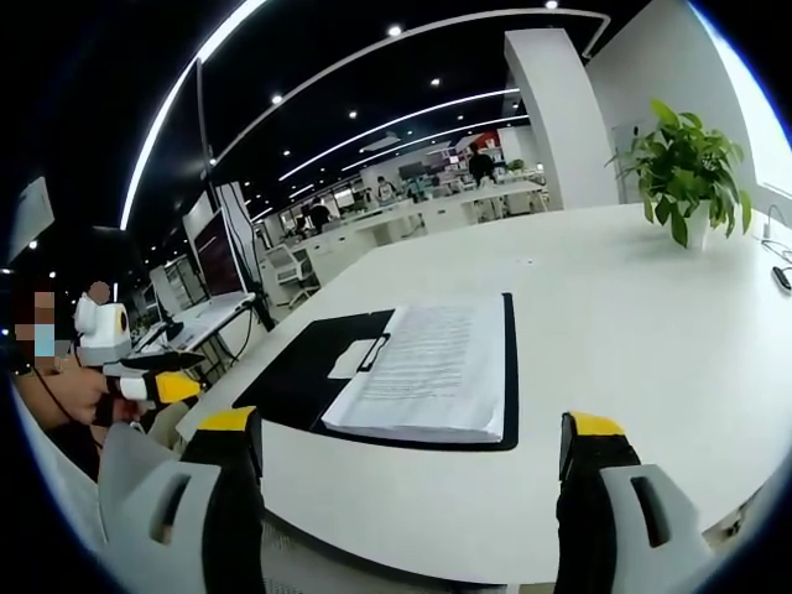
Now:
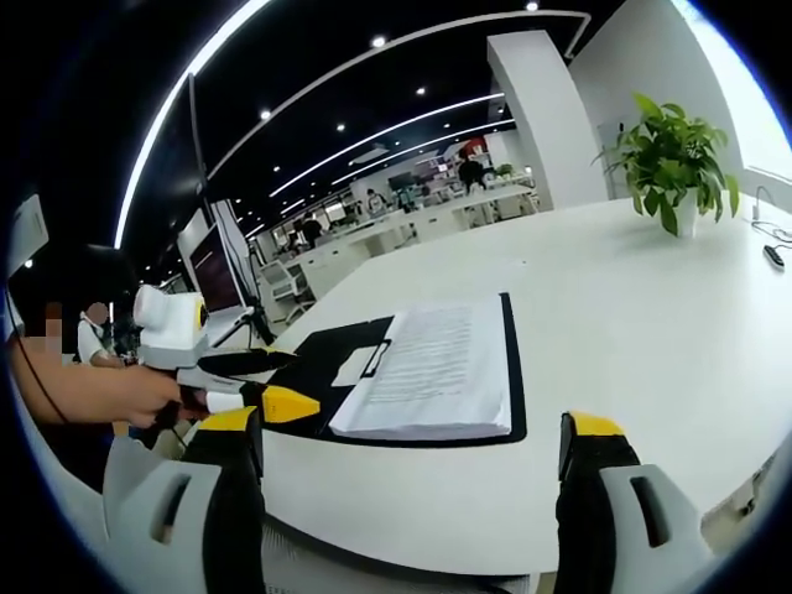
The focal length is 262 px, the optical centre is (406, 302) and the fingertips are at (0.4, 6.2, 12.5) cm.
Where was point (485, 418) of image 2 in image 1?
[477, 424]
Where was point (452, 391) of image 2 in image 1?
[446, 393]
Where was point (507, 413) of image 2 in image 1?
[500, 421]
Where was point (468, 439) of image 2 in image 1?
[460, 444]
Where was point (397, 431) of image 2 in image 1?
[389, 430]
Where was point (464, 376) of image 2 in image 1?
[460, 378]
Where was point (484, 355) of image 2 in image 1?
[482, 358]
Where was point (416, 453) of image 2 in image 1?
[409, 453]
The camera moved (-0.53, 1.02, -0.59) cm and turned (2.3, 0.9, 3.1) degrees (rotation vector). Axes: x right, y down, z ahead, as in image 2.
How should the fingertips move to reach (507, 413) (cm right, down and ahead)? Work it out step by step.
Match in image 1: (500, 421)
Lens distortion: significant, but it mostly cancels in the depth
Without the rotation = (500, 421) rotated by (-2.3, -0.9, -3.1) degrees = (504, 428)
Shift in y = 428 - 413 = 15 px
Pixels from centre = 428 - 302 = 126 px
Depth = (focal length * move down - pixels from centre * move ahead) / shift = (262 * 1.02 - 126 * (-0.59)) / 15 = (267.24 - (-74.34)) / 15 = 341.58 / 15 = 22.8 cm
Right of the camera ~ 10.0 cm
Down from the camera ~ 10.9 cm
Offset = (right, down, depth) - fingertips = (10.0, 10.9, 22.8) - (0.4, 6.2, 12.5) = (9.6, 4.7, 10.3) cm
Would the fingertips close on that exact spot? no
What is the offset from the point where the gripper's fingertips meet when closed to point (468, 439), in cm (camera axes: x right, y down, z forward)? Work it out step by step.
Match in image 1: (460, 444)
Lens distortion: significant, but it mostly cancels in the depth
Without the rotation = (460, 444) rotated by (-2.3, -0.9, -3.1) degrees = (465, 454)
Shift in y = 454 - 439 = 15 px
Pixels from centre = 454 - 302 = 152 px
Depth = (focal length * move down - pixels from centre * move ahead) / shift = (262 * 1.02 - 152 * (-0.59)) / 15 = (267.24 - (-89.68)) / 15 = 356.92 / 15 = 23.8 cm
Right of the camera ~ 6.4 cm
Down from the camera ~ 14.1 cm
Offset = (right, down, depth) - fingertips = (6.4, 14.1, 23.8) - (0.4, 6.2, 12.5) = (6.0, 7.9, 11.3) cm
Would the fingertips close on that exact spot? no
